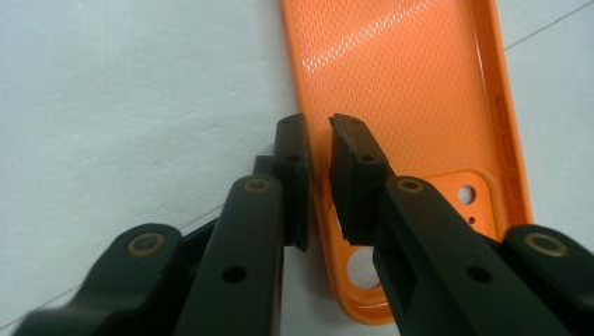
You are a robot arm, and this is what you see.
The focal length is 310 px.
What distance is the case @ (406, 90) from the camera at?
10.6cm
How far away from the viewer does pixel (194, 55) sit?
10.7cm
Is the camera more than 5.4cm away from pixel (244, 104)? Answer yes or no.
Yes
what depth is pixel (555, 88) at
12.2cm
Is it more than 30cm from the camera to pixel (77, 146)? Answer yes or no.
No
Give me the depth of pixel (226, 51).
10.8cm
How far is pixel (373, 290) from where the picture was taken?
11.4cm
